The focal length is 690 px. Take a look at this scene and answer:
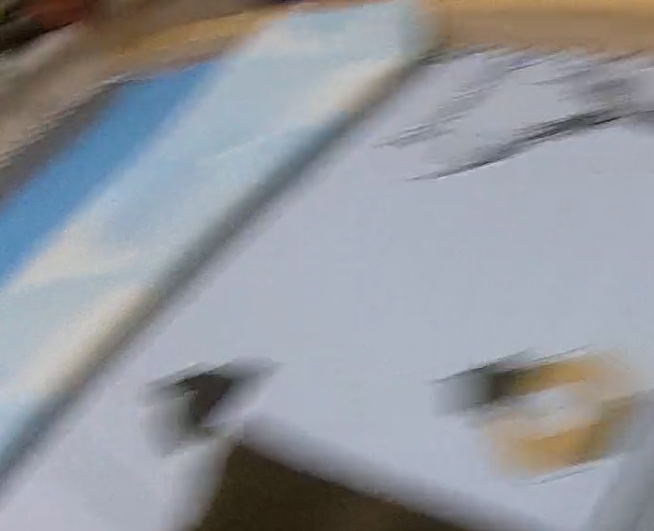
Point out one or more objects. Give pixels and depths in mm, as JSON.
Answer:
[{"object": "sheet", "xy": [438, 304], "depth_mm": 334}]

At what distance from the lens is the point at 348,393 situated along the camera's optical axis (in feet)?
1.029

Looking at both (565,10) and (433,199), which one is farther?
(565,10)

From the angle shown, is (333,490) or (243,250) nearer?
(333,490)

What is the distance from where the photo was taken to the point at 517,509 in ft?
0.752

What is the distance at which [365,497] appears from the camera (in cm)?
26.0

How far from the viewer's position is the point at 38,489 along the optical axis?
0.365m

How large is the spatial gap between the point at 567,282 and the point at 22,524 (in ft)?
1.037

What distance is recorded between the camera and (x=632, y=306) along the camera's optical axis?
279 mm

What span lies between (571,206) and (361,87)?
0.269m

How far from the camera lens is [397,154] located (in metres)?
0.472

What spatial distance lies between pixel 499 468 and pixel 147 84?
0.888 m

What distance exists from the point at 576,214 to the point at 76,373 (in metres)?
0.319

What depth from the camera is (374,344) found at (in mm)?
333

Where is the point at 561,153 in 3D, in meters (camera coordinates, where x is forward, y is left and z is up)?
(0.394, -0.135, 0.070)

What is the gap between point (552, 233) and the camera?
1.115 feet

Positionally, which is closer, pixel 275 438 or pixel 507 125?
pixel 275 438

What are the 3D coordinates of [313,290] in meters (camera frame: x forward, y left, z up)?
(0.389, 0.007, -0.014)
